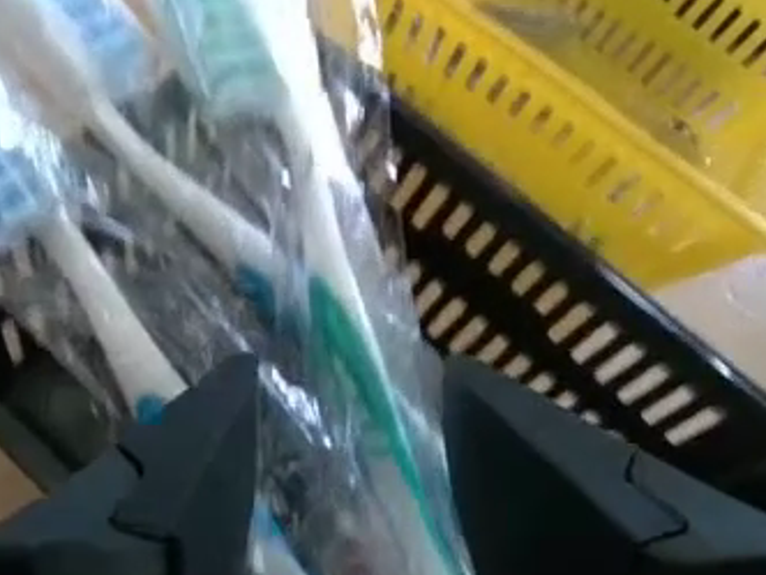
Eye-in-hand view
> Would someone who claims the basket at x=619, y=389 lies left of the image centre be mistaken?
Yes.
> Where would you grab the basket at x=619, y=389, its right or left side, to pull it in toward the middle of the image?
Left.
